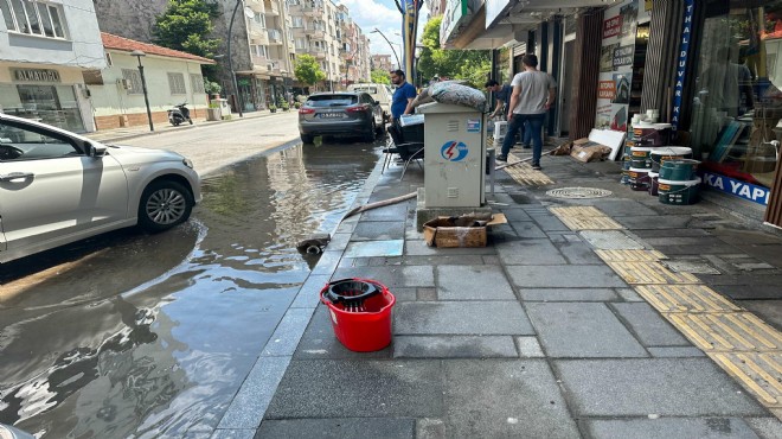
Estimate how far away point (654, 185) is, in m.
6.018
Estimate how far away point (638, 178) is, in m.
6.316
